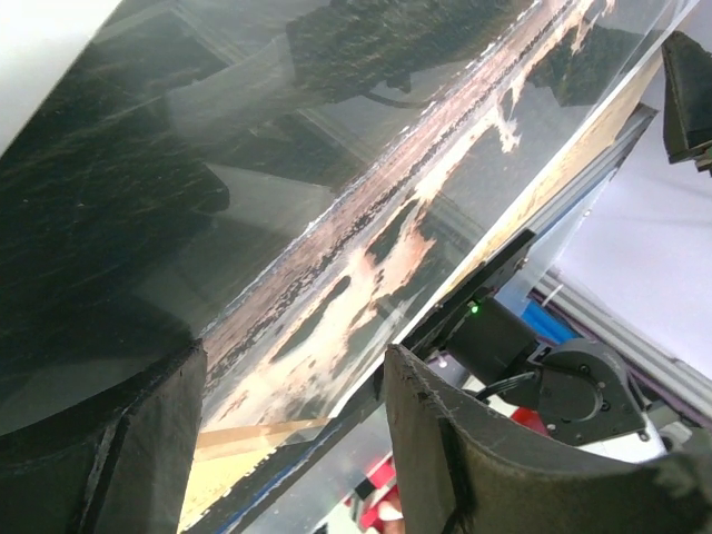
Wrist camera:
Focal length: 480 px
Operator: What distance is the point at x=691, y=239 from the camera at in centimetres?
Robot: 55.3
Operator: depth of the point at x=238, y=196
Report lengths in centimetres.
Robot: 12.1
Operator: What's the camera's distance to the point at x=142, y=392 in centimetres?
Robot: 9.4
Operator: How far back from the lens is the point at x=585, y=319 in centimetres?
Robot: 71.0
Operator: Which is the far one, the point at x=148, y=414 or the point at x=673, y=134?
Robot: point at x=673, y=134
Operator: In this picture, how far from the camera is the point at x=38, y=158 in centimetres?
Robot: 7.7
Operator: Please estimate how far the point at x=238, y=196 lies from the point at x=38, y=158. Report lengths in centimetres.
Robot: 5.0
Operator: What is the direct line distance between the point at x=691, y=239 and the point at x=585, y=319 in centimetres?
Robot: 19.3
